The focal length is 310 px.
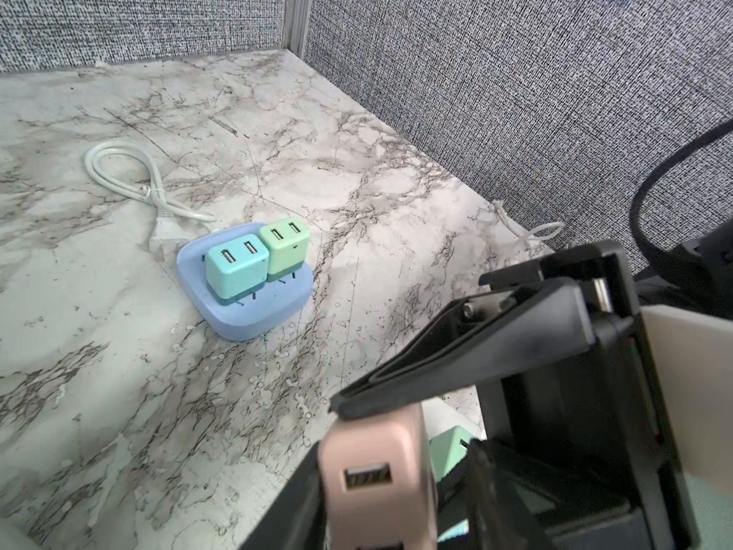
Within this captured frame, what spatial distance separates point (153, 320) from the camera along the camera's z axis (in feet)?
0.90

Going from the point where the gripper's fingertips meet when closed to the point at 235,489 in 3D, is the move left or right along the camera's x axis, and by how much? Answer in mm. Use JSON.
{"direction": "left", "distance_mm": 100}

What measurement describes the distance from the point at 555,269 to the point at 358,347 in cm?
23.7

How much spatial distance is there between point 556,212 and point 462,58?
334 millimetres

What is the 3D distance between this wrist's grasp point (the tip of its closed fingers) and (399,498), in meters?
0.02

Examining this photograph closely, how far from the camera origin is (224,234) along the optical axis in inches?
12.28

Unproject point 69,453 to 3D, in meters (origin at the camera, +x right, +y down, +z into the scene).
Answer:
(-0.187, 0.106, 0.213)

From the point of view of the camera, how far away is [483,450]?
3.30 inches

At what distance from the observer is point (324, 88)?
0.62 metres

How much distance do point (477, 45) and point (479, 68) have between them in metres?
0.03

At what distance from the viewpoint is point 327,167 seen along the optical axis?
1.568 feet

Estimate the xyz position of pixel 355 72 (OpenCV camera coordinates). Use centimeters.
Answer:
(-1.8, -41.1, 68.1)

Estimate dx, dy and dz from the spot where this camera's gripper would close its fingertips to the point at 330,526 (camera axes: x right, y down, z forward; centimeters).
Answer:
(-1.8, 0.8, -1.4)

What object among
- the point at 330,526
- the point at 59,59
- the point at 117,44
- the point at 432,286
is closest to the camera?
the point at 330,526

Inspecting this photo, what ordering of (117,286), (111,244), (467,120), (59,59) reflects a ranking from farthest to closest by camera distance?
(467,120) → (59,59) → (111,244) → (117,286)

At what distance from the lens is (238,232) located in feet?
1.04

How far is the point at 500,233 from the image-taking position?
1.762ft

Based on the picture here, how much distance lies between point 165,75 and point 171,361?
0.41 m

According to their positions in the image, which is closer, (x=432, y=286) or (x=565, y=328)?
(x=565, y=328)

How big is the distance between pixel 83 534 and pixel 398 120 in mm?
714

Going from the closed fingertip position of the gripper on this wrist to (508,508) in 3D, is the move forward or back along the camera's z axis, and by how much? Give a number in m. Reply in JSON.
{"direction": "back", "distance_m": 0.030}

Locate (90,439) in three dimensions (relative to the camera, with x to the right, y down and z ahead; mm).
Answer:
(-180, 101, 220)

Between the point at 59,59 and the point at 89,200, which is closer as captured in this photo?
the point at 89,200

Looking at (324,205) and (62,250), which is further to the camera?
(324,205)

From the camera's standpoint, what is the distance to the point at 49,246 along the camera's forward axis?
0.936ft

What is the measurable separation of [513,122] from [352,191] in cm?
35.0

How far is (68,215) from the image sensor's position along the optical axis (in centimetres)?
30.7
